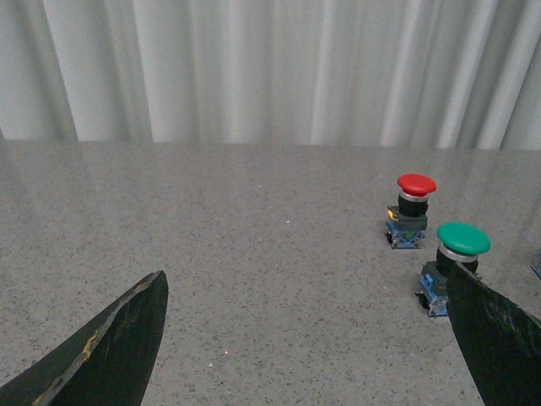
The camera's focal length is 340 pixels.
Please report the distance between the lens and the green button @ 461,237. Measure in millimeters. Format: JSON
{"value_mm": 262}
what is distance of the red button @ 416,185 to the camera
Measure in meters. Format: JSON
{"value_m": 0.338}
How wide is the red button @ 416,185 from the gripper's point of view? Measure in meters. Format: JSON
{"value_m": 0.036}
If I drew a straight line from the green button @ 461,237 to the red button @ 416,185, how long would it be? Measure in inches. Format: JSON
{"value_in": 3.5}
